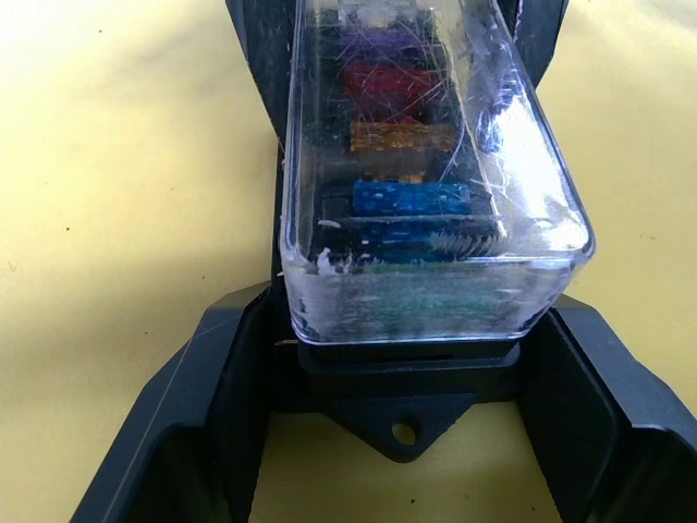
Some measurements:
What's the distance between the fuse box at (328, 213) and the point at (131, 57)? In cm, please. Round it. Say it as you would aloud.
fourteen centimetres
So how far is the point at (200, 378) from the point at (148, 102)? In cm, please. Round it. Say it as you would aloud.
eleven centimetres
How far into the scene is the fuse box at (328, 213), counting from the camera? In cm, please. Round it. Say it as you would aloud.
six centimetres
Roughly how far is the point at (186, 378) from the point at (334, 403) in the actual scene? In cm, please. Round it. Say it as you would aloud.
three centimetres
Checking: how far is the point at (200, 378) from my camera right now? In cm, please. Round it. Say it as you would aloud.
six centimetres
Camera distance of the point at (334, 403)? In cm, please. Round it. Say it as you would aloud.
eight centimetres
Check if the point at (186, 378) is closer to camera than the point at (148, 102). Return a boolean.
true
